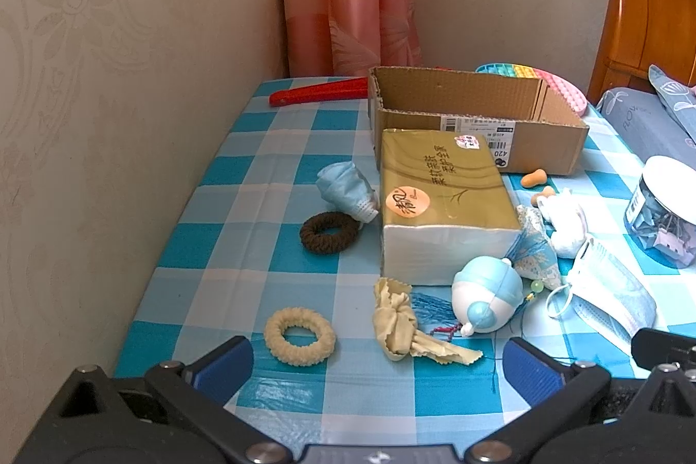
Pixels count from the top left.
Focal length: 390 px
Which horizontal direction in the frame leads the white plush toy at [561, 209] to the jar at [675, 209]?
Right.
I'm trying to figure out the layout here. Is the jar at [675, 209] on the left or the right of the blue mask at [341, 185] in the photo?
Right.
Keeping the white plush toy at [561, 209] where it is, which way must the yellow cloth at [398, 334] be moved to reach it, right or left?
Right.
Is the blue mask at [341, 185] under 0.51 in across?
No.
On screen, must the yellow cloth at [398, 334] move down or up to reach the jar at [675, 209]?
Up.
